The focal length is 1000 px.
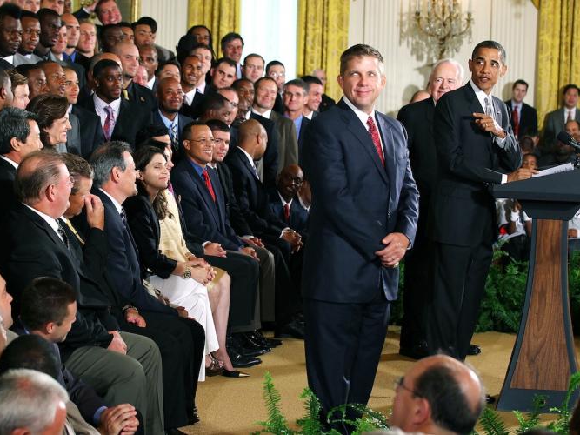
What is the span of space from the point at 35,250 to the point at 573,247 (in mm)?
5784

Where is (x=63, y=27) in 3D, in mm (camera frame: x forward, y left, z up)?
(7598, 1718, 1444)

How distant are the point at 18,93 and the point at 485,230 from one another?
2.60m

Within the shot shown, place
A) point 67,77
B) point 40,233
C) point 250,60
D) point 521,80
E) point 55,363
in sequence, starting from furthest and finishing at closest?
point 521,80, point 250,60, point 67,77, point 40,233, point 55,363

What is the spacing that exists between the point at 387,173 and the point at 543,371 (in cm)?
134

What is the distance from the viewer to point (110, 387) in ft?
13.1

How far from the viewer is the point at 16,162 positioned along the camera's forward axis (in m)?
4.60

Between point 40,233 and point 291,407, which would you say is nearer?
point 40,233

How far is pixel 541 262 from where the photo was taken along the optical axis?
468cm

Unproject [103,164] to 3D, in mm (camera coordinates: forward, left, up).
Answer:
(4886, 914, 257)

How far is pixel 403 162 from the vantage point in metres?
4.18

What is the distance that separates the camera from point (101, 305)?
14.0 ft

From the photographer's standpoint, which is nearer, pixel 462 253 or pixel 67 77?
pixel 462 253

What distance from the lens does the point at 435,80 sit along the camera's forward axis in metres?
5.93

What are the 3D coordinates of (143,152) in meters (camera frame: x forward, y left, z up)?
(5.46, 0.80, 0.35)

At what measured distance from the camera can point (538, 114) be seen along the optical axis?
1381cm

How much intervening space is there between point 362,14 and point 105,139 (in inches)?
307

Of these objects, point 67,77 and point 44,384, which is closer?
point 44,384

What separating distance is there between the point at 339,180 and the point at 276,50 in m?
9.58

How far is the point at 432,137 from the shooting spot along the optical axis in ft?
19.9

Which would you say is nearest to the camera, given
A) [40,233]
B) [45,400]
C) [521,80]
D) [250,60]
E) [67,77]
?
[45,400]

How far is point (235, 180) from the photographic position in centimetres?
713

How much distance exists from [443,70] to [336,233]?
218cm
